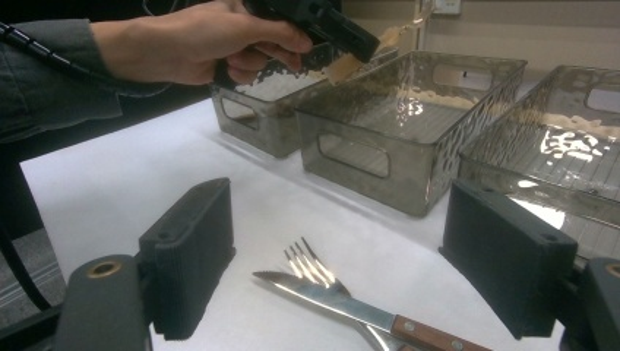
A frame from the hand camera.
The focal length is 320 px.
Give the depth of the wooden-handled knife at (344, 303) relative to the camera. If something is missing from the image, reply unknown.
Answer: roughly 21.4 cm
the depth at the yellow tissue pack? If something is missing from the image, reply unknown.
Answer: unknown
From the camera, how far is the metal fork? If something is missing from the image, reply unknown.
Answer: roughly 25.5 cm
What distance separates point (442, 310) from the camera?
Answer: roughly 21.1 cm
